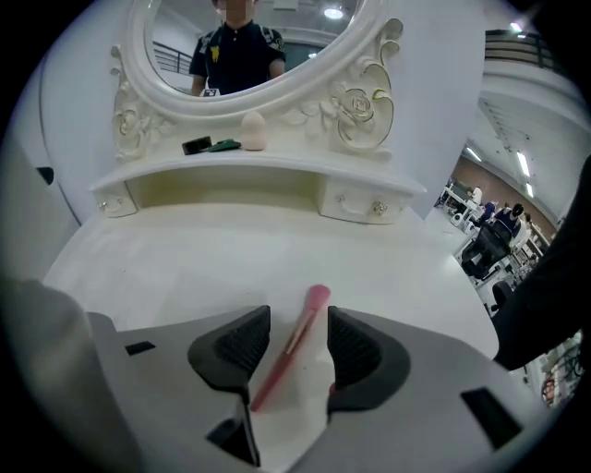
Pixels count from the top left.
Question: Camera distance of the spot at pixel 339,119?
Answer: around 209 millimetres

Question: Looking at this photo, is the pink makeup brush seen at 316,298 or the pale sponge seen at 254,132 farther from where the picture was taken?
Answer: the pale sponge

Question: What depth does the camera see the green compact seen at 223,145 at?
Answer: around 172 millimetres

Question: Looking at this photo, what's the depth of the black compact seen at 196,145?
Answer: around 163 millimetres

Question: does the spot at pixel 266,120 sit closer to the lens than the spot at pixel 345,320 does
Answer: no

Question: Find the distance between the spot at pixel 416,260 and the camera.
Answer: around 184 millimetres

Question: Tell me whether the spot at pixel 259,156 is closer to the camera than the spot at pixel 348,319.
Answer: no

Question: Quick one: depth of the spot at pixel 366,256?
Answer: around 180 millimetres

